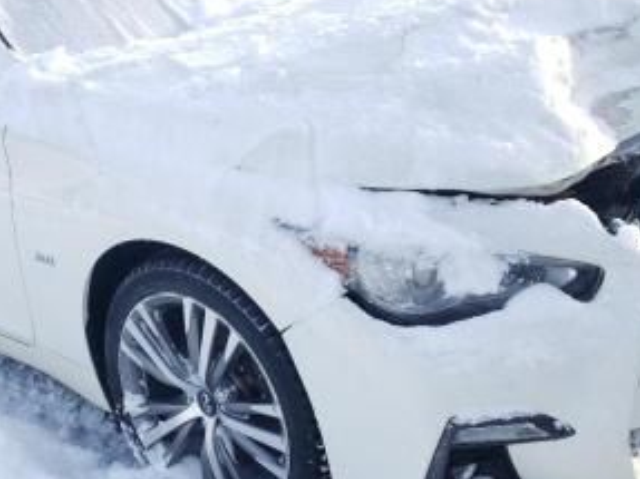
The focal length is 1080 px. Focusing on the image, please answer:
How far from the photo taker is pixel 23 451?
293 centimetres

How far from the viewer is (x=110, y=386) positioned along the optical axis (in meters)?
2.86

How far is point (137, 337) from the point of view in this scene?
2699 mm

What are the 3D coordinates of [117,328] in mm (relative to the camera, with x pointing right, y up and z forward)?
(-515, -226, 2724)

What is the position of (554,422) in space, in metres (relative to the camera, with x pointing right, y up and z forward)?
(0.46, -0.36, 2.21)

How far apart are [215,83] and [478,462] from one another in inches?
42.8

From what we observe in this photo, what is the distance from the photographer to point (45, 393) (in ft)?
11.2

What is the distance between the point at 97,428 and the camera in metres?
3.20

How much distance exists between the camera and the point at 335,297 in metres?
2.23

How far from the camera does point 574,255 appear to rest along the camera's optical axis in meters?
2.21

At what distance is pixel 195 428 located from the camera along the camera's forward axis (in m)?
2.73

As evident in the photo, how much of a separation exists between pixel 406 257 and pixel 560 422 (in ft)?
1.47

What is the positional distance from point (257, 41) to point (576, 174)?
40.2 inches

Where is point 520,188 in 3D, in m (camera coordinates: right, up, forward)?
(0.41, 0.11, 2.25)

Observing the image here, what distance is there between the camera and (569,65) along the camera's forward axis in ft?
8.50

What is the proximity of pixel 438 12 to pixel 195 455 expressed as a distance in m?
1.30

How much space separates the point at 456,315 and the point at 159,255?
2.48ft

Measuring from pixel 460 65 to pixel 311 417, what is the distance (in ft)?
2.85
